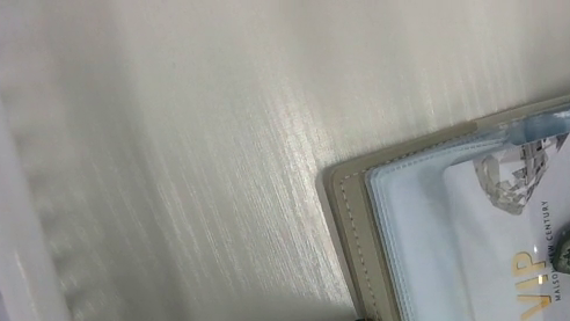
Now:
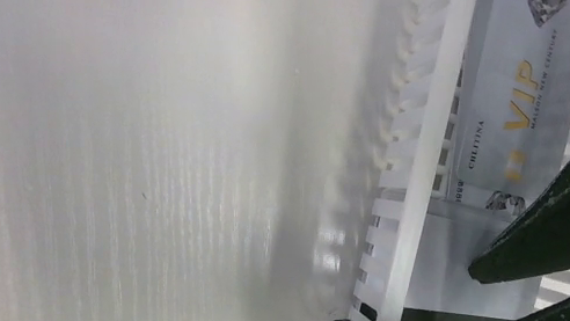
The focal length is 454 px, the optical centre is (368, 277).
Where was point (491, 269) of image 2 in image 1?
moved
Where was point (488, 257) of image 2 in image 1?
moved
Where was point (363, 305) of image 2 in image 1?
moved
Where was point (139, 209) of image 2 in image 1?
out of view
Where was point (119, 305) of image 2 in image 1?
out of view
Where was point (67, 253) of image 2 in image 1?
out of view
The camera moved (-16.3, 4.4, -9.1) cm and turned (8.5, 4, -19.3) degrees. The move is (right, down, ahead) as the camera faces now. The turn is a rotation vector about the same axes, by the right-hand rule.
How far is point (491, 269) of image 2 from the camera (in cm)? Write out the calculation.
In image 1: it moved, so can't triangulate
Depth by eye ≈ 16.5 cm
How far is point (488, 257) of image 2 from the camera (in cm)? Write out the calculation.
In image 1: it moved, so can't triangulate
Depth by eye ≈ 16.1 cm
